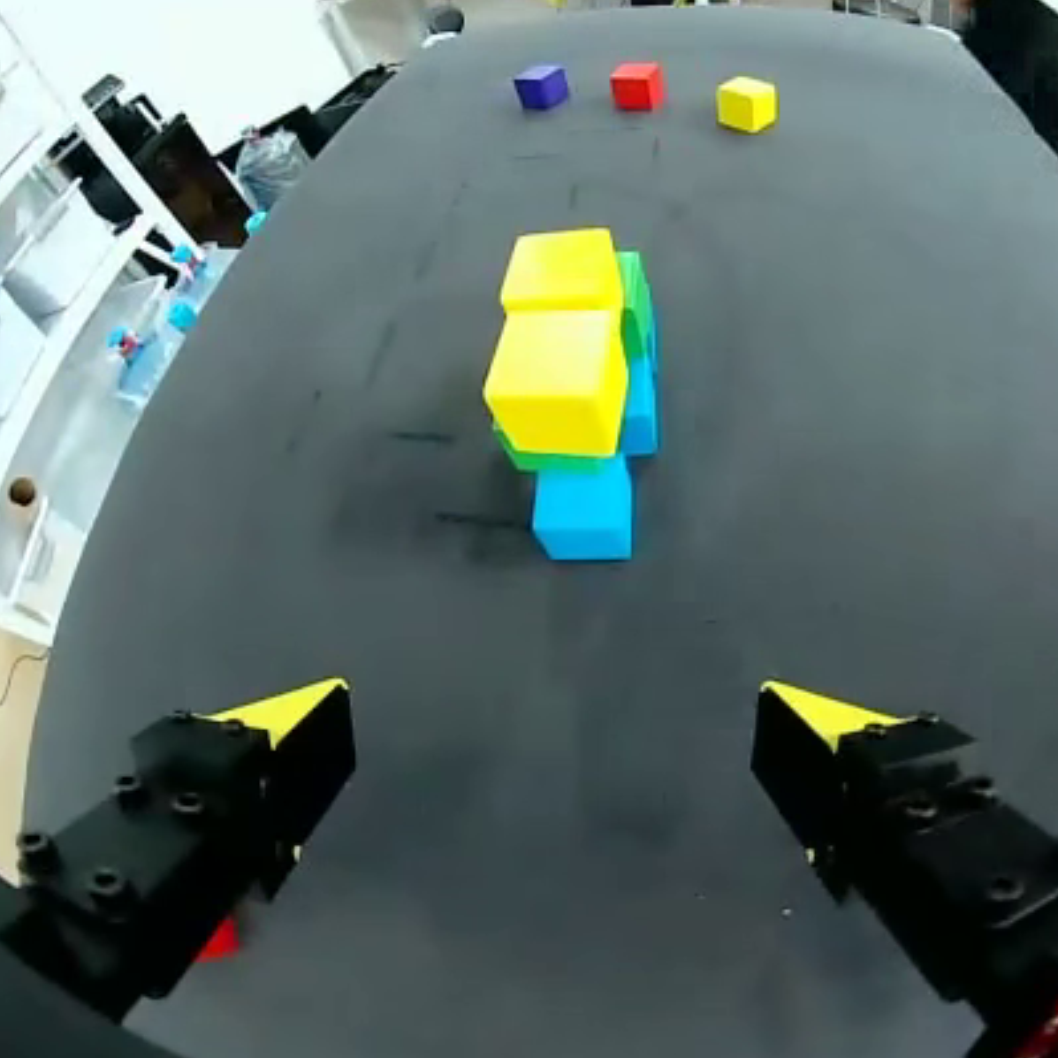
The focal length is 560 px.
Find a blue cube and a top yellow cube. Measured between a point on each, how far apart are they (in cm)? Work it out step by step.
Blue cube: pixel (582, 521), depth: about 18.4 cm
Top yellow cube: pixel (558, 269), depth: about 15.6 cm
Difference across the image: about 7.6 cm
Depth difference = 18.4 - 15.6 = 2.8 cm
Straight-line distance = sqrt(difference across the image^2 + depth difference^2) = sqrt(7.6^2 + 2.8^2) = 8.1 cm
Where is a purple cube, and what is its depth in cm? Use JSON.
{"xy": [539, 88], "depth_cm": 36.4}
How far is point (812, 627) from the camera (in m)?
0.178
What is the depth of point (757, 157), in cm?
29.9
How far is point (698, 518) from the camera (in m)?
0.206
